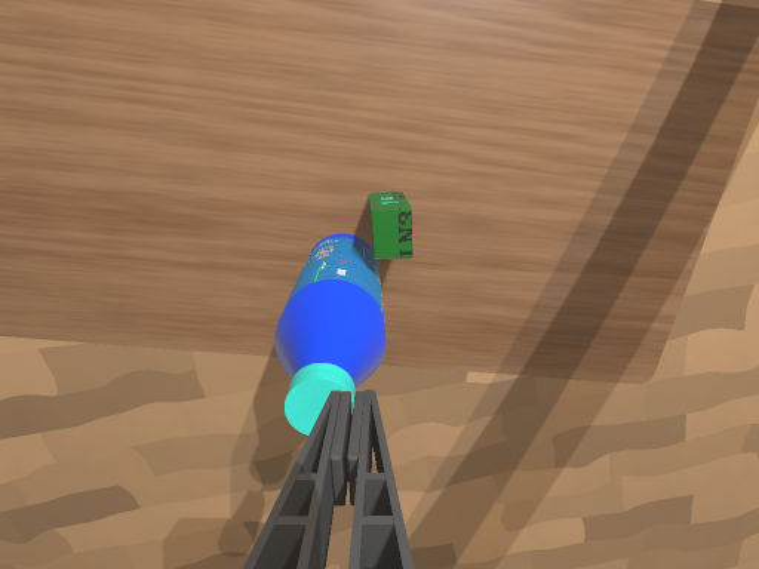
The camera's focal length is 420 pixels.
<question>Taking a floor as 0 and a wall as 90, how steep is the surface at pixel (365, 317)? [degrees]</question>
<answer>roughly 66 degrees</answer>
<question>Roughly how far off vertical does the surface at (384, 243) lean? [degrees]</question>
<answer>roughly 90 degrees</answer>
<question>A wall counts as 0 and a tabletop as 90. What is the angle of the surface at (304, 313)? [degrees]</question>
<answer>roughly 25 degrees</answer>
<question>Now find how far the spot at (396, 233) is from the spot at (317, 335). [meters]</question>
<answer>roughly 0.099 m</answer>
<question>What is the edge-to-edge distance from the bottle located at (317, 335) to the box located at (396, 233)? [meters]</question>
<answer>roughly 0.009 m</answer>
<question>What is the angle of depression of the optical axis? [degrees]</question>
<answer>roughly 70 degrees</answer>
